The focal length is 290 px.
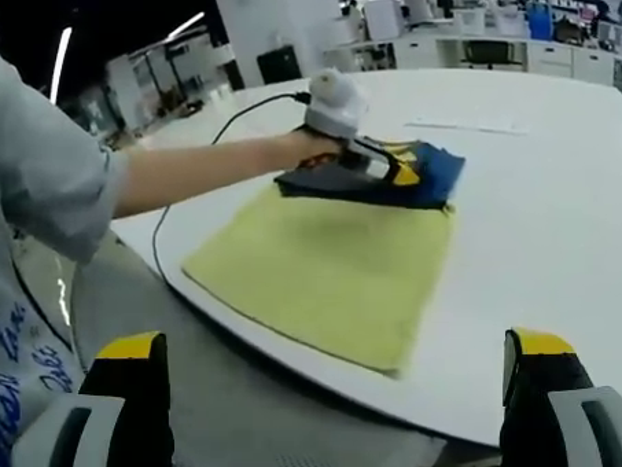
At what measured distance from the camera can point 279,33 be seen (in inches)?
98.82

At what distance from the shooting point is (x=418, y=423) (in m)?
0.20

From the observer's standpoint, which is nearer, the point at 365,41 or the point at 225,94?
the point at 225,94

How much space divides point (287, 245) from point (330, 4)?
3463mm

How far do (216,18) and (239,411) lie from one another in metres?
3.83

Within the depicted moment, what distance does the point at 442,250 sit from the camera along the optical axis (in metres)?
0.33

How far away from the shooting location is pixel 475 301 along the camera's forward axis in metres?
0.27

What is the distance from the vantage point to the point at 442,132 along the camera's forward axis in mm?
554

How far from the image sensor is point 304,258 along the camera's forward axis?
1.282 feet

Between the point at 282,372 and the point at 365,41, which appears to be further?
the point at 365,41

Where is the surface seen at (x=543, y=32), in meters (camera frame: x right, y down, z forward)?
(1.788, -1.543, 1.293)

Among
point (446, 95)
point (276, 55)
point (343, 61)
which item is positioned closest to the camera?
point (446, 95)

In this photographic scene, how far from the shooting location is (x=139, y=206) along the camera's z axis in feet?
0.93

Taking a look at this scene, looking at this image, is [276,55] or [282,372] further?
[276,55]

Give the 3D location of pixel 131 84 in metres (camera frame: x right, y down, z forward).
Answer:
(-4.100, -3.165, 4.939)

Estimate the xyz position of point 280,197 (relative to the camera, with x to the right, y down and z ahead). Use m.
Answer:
(-0.056, -0.066, 0.529)

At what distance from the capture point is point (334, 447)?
0.21 meters

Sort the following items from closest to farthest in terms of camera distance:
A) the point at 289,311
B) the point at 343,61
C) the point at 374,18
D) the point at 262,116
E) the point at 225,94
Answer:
1. the point at 289,311
2. the point at 262,116
3. the point at 225,94
4. the point at 374,18
5. the point at 343,61

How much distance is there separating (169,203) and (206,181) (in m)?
0.05

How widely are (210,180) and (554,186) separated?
1.615 feet

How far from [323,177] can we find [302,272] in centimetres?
21.7

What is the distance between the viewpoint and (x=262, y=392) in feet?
0.94

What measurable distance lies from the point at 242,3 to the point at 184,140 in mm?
2490
